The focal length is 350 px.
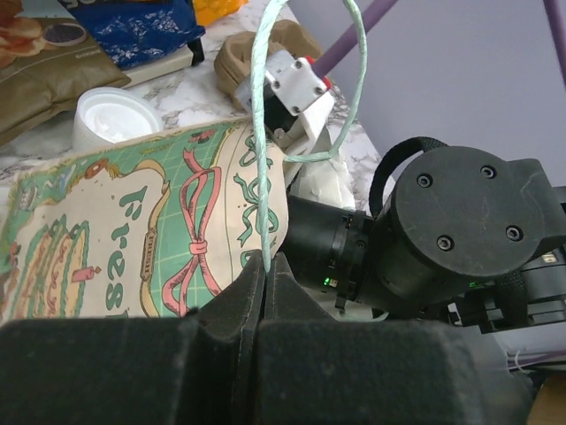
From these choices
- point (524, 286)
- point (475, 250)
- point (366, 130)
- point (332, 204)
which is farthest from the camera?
point (366, 130)

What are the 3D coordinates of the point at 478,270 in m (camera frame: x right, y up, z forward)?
(0.070, -0.019, 0.125)

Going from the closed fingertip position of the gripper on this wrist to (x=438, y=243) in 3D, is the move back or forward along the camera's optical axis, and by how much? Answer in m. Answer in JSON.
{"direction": "back", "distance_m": 0.020}

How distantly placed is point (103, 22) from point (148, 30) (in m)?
0.055

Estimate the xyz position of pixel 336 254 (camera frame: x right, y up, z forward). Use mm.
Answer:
(30, -22, 202)

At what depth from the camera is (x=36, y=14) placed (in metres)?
0.391

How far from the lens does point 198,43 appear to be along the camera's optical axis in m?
0.557

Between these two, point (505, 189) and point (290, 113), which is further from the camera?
point (290, 113)

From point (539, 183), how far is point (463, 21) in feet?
2.048

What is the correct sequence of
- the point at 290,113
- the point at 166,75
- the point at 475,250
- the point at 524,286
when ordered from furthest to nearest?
the point at 166,75, the point at 524,286, the point at 290,113, the point at 475,250

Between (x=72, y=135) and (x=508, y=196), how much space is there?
467 mm

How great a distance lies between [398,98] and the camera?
2.436ft

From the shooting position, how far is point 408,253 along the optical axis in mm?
137

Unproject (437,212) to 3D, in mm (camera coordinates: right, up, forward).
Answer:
(59, 2, 134)

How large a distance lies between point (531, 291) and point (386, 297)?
0.254 feet

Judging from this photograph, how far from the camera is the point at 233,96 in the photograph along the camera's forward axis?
1.908 feet

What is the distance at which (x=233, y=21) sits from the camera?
0.684 m

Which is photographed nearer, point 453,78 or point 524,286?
point 524,286

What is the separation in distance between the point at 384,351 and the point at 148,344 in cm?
2.2

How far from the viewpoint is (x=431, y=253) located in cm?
12.8

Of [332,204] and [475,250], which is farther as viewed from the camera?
[332,204]

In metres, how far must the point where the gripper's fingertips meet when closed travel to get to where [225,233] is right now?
0.033

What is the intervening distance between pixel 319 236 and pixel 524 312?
4.74 inches

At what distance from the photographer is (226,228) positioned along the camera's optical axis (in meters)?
0.171

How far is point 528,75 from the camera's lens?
1.884 feet

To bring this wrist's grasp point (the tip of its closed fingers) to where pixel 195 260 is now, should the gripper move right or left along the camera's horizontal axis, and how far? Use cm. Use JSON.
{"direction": "left", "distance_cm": 3.8}

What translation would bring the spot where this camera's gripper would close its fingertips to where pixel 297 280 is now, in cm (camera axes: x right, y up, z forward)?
(1.4, -2.1, 6.7)
